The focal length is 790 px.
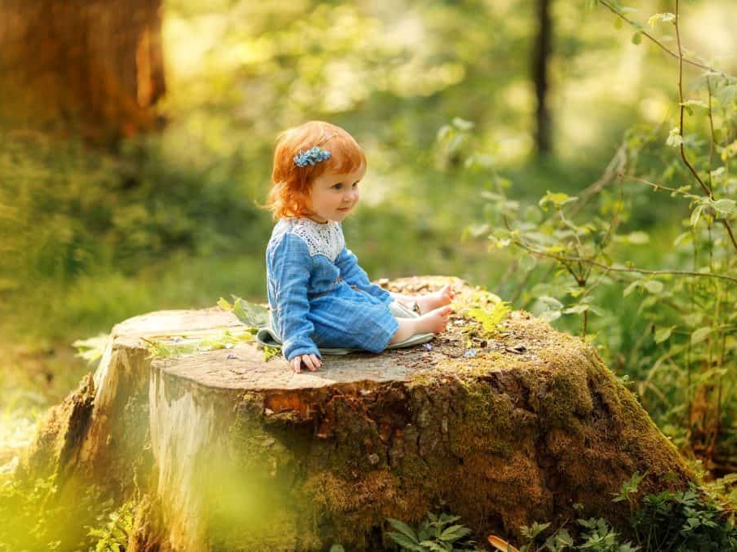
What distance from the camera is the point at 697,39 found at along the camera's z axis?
34.8 feet

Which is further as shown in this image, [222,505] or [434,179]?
[434,179]

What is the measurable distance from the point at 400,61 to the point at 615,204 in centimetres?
605

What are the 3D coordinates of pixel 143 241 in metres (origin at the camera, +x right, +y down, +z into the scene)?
(-1.96, -0.30, 6.89)

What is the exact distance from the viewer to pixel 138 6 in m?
7.46

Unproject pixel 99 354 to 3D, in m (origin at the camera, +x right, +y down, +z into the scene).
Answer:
(-1.26, 0.37, 3.70)

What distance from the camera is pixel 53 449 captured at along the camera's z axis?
3446 mm

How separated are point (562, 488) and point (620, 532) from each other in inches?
11.1

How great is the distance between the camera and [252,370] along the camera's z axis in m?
2.88

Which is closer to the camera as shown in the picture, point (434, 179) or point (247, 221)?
point (247, 221)

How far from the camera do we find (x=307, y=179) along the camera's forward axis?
9.98 feet

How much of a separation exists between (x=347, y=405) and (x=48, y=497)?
5.06 ft

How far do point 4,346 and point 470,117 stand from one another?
6959mm

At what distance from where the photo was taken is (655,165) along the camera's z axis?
673cm

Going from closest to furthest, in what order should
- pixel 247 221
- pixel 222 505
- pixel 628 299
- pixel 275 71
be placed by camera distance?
pixel 222 505
pixel 628 299
pixel 247 221
pixel 275 71

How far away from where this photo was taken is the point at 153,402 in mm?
3020

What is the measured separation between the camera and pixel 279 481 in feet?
8.84

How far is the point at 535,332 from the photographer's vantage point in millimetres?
3289

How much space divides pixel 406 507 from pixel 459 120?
6.70 feet

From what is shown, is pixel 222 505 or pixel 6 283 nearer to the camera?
pixel 222 505

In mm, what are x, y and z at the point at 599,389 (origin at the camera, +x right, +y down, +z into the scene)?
(911, 446, 3089)

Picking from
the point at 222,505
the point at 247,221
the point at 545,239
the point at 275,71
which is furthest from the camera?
the point at 275,71

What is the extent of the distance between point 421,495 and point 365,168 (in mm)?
1279
